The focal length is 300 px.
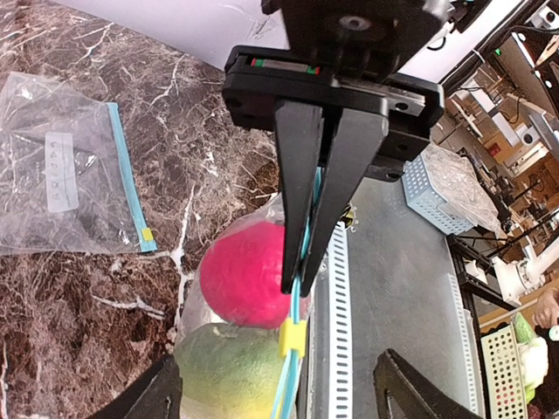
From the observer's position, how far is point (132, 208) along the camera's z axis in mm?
298

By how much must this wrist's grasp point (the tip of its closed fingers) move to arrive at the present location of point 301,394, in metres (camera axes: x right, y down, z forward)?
(0.029, 0.144, 0.188)

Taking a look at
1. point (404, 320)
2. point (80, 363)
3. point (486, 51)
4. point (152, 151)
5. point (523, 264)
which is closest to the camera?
point (80, 363)

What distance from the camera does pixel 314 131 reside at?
0.371 ft

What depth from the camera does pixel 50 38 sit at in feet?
1.16

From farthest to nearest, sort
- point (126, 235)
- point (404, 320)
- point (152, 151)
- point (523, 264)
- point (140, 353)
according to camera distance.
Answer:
1. point (523, 264)
2. point (404, 320)
3. point (152, 151)
4. point (126, 235)
5. point (140, 353)

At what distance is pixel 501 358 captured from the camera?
1.513 ft

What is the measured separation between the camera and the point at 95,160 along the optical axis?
0.30 metres

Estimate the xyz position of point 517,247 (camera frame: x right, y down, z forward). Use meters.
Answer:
(3.391, 0.507, 3.156)

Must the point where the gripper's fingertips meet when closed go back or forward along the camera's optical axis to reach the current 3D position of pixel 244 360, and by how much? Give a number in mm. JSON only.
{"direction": "forward", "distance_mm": 41}

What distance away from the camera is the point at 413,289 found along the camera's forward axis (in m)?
0.49

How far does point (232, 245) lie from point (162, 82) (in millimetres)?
379

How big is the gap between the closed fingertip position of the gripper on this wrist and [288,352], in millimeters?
7

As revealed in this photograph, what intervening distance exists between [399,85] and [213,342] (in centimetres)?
15.5

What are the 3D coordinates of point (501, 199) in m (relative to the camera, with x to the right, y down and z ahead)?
(2.712, -0.134, 2.820)

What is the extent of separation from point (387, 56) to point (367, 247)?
1.419ft

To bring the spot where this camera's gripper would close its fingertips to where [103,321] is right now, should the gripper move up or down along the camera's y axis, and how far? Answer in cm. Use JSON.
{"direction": "down", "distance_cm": 4.4}

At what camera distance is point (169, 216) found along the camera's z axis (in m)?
0.32

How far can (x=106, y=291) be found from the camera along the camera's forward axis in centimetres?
24.1

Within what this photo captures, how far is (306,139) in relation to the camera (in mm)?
113

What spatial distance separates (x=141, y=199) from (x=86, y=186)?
65 millimetres

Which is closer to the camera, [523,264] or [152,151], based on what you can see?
[152,151]

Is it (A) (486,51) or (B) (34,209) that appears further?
(A) (486,51)

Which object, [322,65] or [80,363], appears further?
[80,363]

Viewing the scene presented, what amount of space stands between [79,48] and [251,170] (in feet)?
1.21

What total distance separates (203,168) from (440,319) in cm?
49.9

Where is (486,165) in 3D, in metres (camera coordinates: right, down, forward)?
(2.993, -0.635, 3.425)
